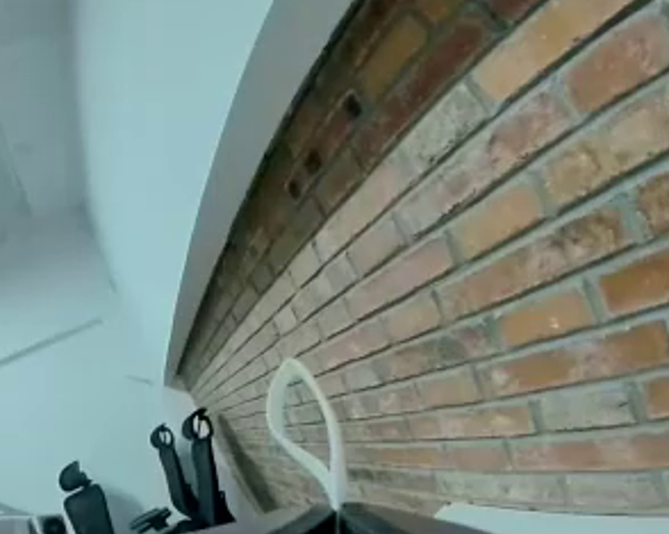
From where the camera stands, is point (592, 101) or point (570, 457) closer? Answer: point (592, 101)
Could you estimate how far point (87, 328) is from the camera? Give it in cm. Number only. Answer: 235.8
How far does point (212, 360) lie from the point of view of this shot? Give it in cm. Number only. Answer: 141.9
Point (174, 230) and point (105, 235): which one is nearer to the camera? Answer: point (174, 230)
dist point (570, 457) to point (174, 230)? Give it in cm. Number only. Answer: 84.0
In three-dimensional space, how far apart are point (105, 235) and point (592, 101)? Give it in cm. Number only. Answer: 244.5
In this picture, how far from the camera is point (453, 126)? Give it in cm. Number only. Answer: 35.8
